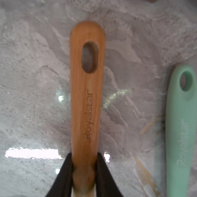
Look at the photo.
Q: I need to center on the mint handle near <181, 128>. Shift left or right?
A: right
